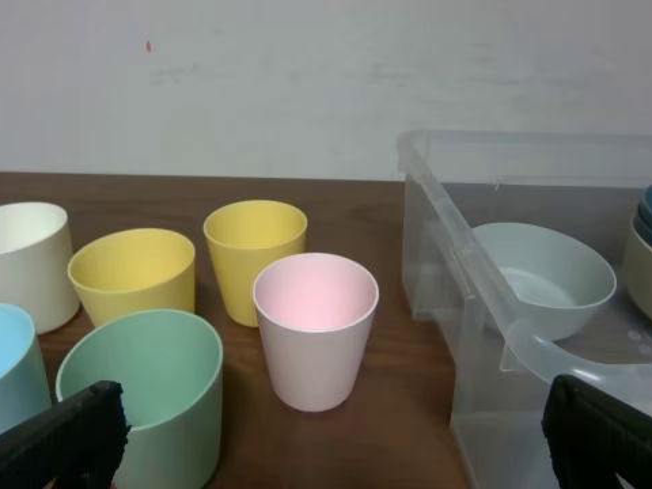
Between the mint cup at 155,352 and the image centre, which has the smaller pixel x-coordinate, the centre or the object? the object
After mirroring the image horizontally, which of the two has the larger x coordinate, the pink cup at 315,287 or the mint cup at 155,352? the mint cup
